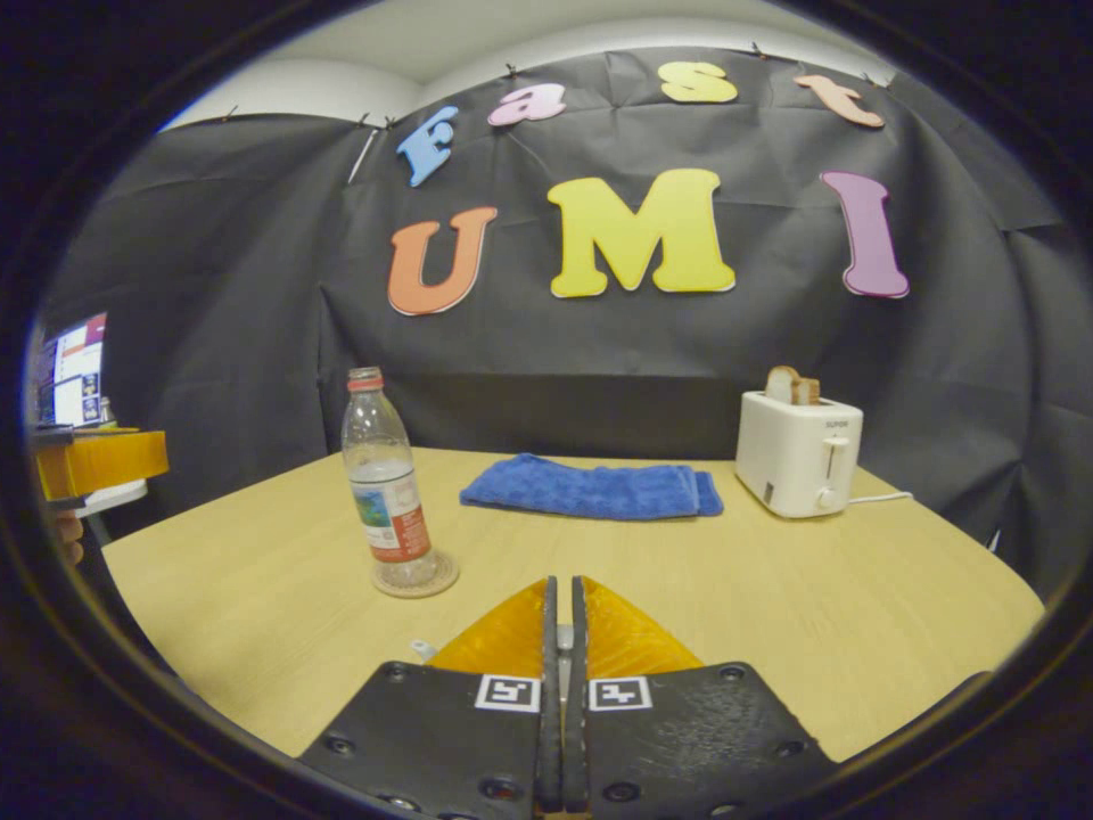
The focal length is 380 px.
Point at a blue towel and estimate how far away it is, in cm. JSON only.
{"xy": [625, 493], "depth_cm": 52.3}
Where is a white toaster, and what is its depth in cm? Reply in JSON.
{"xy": [797, 453], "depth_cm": 41.3}
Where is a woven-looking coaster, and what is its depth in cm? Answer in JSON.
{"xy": [448, 573], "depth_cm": 34.7}
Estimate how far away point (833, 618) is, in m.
0.226
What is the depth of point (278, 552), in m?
0.352
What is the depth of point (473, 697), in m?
0.063
